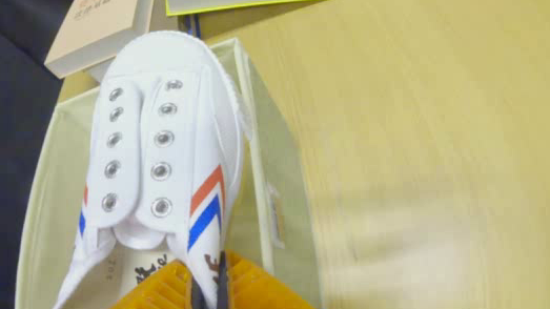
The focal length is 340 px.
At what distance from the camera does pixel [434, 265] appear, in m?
0.276 metres
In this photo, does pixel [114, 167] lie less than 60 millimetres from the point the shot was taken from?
no
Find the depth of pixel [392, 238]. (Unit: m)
0.303 metres
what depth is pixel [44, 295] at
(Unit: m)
0.197 metres
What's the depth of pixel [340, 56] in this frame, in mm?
417 millimetres
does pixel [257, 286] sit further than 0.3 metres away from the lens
no
